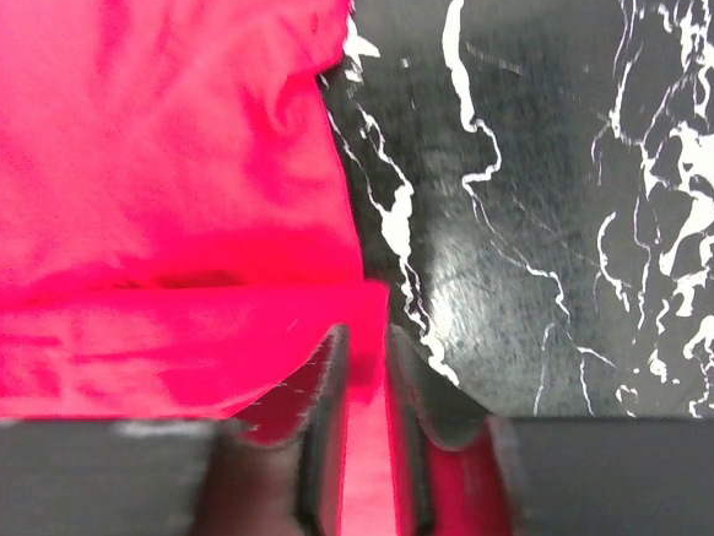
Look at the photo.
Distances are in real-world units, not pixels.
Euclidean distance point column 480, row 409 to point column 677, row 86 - 172 mm
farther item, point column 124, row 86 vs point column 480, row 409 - point column 124, row 86
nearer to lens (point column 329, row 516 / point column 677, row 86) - point column 329, row 516
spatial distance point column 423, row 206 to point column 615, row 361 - 103 mm
